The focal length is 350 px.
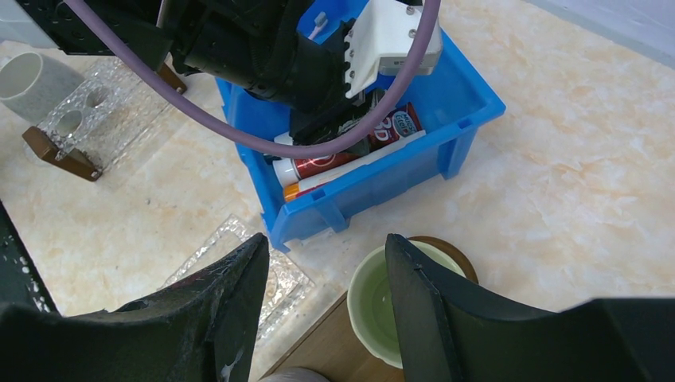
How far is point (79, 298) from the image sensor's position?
42.1cm

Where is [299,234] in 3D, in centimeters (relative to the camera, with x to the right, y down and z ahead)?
(-4.0, 4.3, 36.2)

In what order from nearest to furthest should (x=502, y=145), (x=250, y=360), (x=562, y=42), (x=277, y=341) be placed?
(x=250, y=360) → (x=277, y=341) → (x=502, y=145) → (x=562, y=42)

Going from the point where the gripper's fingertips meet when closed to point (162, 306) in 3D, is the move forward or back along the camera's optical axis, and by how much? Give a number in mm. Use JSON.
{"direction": "back", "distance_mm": 76}

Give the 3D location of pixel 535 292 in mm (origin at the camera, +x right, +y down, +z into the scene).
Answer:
(192, 96, 331)

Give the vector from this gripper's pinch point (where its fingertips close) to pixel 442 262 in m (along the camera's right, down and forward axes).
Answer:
(0.080, 0.030, 0.101)

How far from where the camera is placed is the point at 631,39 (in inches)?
15.94

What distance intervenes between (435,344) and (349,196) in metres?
0.244

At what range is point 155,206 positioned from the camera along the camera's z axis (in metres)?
0.447

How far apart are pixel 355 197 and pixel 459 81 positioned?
14.3cm

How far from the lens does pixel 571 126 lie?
382 mm

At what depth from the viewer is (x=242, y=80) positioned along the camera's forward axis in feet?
0.813

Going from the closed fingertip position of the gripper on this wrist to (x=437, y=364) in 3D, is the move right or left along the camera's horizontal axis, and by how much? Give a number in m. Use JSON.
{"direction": "right", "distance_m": 0.027}

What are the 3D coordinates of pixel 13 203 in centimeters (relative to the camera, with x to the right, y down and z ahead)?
(-47.2, 1.5, 49.4)

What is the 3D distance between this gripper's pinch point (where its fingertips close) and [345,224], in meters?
0.224

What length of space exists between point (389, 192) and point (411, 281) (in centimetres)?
26.8

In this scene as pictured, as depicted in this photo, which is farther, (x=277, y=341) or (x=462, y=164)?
(x=462, y=164)

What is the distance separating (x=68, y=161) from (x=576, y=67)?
64.1 cm

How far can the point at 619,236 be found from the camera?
0.334 m

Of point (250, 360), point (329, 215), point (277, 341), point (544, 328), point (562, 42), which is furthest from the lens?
point (562, 42)

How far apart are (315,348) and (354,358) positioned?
0.038 metres

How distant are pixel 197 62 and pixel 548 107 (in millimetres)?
376

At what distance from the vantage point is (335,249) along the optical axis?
38.3 cm

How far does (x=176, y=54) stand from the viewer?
22.8 cm

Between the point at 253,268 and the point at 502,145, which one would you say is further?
the point at 502,145

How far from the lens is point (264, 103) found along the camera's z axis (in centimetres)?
36.2

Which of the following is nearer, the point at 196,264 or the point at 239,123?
the point at 239,123
